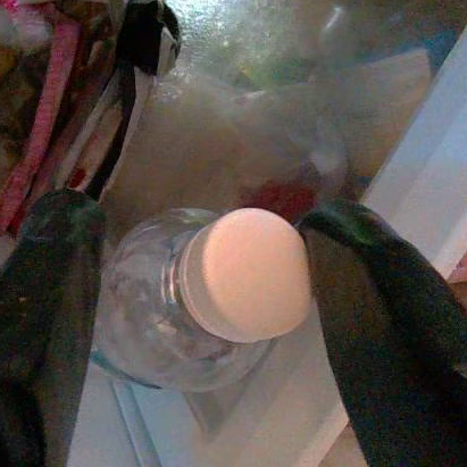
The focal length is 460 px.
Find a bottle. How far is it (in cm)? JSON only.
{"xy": [202, 285], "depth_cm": 9.7}
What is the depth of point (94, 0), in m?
0.315
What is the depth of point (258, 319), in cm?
9.7
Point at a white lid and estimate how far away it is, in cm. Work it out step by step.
Location: (243, 267)
Edge pixels: (236, 211), (252, 340)
Size in the image = sqrt((252 - 236)^2 + (340 - 211)^2) = 130 px
Actual size: about 2.8 cm
Distance = focal length * actual size / size in the image = 460 * 2.8 / 130 = 9.9 cm
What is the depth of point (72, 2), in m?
0.323
